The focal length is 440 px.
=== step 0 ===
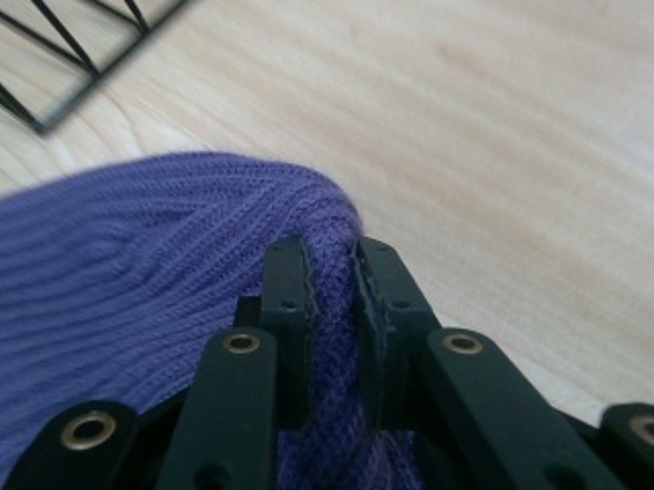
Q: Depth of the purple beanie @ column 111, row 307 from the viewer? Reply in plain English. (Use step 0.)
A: Close to 5.2 in.
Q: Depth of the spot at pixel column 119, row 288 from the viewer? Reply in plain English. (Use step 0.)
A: 5.3 in from the camera.
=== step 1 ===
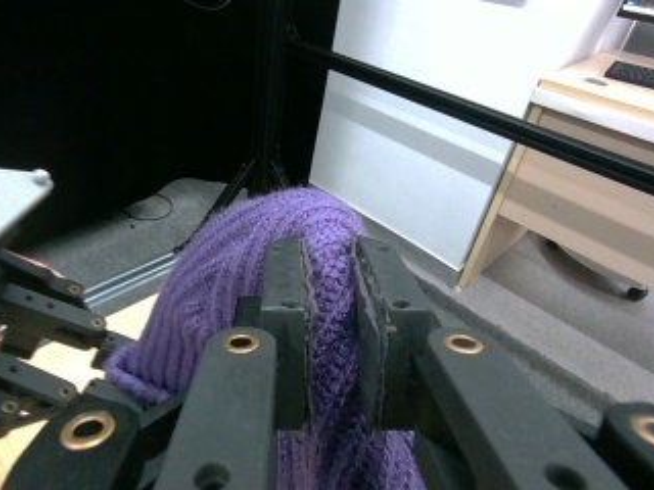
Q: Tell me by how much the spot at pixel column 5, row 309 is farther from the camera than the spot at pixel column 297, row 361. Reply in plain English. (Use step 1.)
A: Estimated 4.5 in.
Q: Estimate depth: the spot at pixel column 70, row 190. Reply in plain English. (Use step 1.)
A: 53.5 in, roughly.
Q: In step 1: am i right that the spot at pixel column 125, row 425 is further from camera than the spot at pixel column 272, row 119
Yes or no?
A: No.
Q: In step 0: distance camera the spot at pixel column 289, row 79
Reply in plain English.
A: I'd estimate 7.1 in.
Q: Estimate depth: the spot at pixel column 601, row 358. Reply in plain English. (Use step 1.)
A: I'd say 55.1 in.
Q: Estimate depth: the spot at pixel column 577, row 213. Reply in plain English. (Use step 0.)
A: I'd estimate 6.3 in.
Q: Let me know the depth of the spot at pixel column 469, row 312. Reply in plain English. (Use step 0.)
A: Roughly 5.7 in.
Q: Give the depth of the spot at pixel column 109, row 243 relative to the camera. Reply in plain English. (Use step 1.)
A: The camera is 59.7 in from the spot at pixel column 109, row 243.
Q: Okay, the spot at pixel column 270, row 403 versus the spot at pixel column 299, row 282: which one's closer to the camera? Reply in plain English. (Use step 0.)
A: That's the spot at pixel column 270, row 403.
